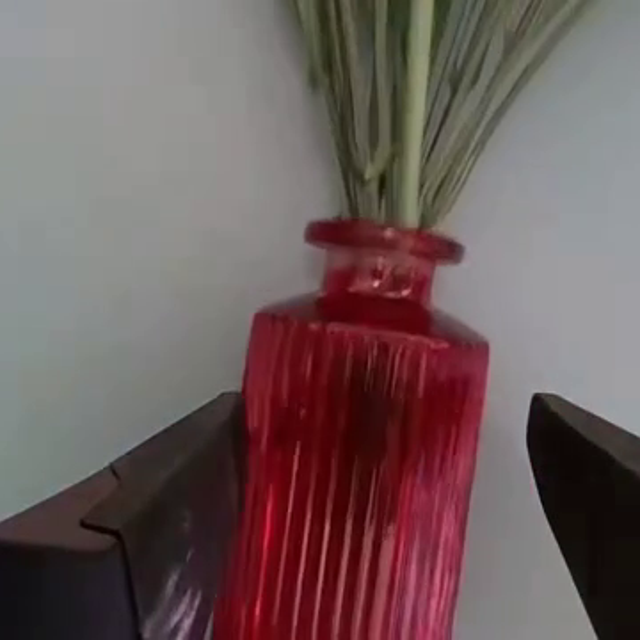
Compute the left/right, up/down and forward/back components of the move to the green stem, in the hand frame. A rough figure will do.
Go 1 cm right, 7 cm up and 3 cm forward.

